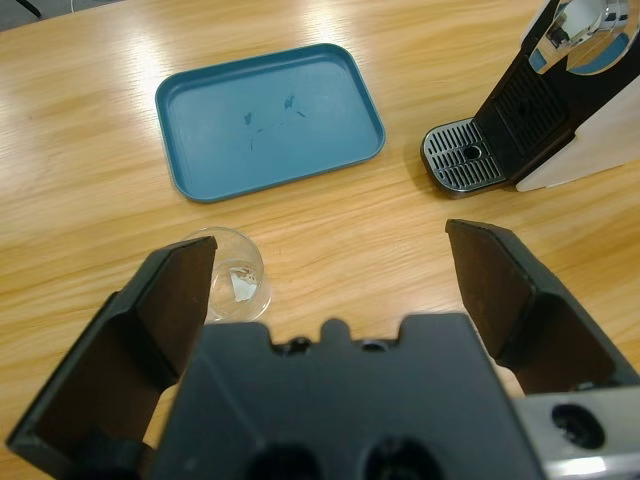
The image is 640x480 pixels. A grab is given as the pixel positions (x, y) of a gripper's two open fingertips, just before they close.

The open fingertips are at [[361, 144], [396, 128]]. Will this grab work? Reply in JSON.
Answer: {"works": false, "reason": "off_balance"}

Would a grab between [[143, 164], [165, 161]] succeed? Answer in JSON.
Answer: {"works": false, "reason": "misses"}

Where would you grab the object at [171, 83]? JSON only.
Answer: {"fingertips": [[288, 168], [296, 190]]}

